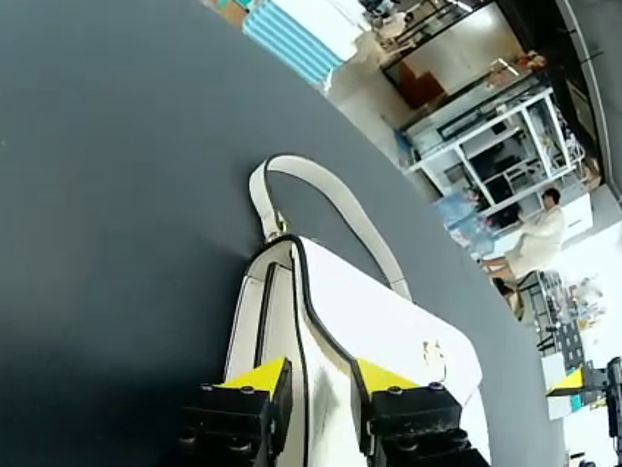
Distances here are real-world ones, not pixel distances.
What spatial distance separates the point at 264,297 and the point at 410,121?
154.13 inches

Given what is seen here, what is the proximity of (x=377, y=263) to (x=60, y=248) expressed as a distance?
0.252m

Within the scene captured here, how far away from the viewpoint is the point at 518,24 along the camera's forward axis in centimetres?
338.7

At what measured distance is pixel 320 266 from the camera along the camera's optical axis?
141 mm

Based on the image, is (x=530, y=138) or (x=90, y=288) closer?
(x=90, y=288)

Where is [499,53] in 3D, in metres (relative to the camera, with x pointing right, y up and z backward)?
(3.258, 3.229, -4.043)

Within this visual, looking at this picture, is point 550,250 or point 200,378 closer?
point 200,378

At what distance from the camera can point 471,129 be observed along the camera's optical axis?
2.820 metres

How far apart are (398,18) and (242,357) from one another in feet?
17.309

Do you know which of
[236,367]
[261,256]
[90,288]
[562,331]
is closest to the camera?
[90,288]

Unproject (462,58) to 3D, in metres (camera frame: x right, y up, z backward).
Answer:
(2.584, 3.085, -4.294)

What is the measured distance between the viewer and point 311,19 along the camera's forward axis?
1246mm

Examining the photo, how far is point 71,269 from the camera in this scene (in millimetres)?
105

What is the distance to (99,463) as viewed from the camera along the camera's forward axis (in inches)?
2.95

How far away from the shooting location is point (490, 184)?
349.0 centimetres

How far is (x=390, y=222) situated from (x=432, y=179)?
135.66 inches

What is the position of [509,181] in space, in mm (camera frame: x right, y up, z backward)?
(2587, 719, -3432)

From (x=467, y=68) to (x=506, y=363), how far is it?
546.9 centimetres

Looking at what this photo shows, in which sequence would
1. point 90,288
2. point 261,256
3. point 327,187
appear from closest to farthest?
1. point 90,288
2. point 261,256
3. point 327,187

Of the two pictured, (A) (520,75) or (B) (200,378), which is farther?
(A) (520,75)

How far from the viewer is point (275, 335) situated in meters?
0.131

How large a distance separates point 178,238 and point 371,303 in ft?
0.352

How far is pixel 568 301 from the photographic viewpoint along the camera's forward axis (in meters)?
3.821
